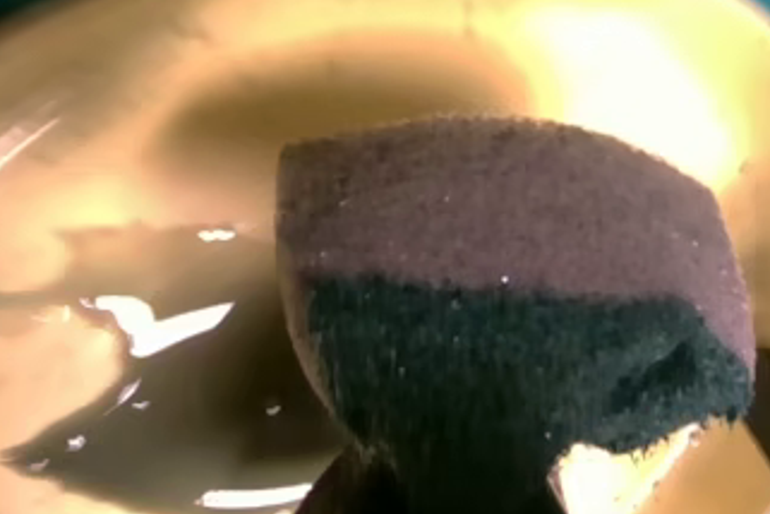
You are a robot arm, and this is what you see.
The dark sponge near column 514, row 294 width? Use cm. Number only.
4.9

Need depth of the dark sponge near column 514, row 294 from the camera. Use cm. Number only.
7.2

